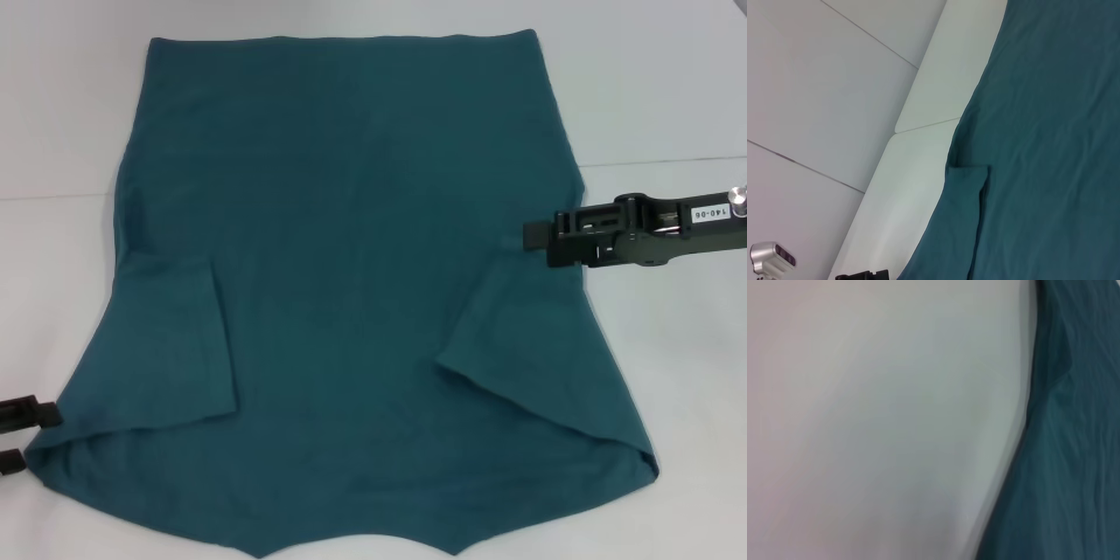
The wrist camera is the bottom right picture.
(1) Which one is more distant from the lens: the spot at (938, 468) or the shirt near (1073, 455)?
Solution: The shirt near (1073, 455)
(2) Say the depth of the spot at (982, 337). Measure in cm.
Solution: 27cm
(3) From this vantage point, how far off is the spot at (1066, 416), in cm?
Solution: 34cm
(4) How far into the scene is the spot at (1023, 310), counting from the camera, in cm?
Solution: 34cm
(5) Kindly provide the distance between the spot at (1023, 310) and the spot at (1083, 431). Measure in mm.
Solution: 135mm
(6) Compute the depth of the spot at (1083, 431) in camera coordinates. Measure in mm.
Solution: 363mm
